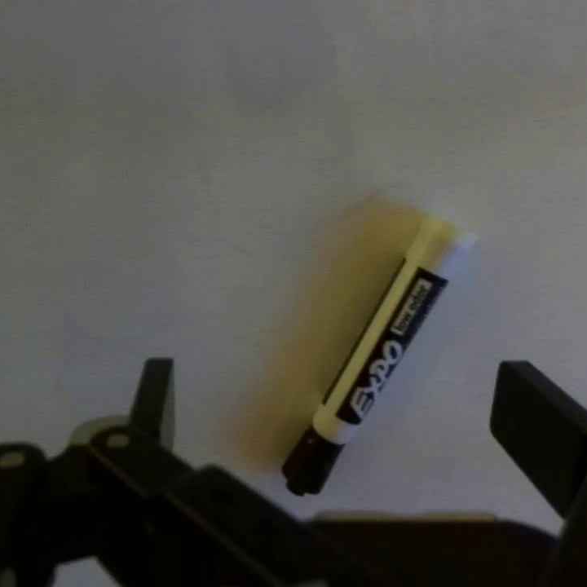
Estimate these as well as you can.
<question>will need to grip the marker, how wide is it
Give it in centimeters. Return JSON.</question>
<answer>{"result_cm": 1.7}</answer>
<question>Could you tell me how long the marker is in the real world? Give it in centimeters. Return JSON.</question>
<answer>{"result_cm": 12.3}</answer>
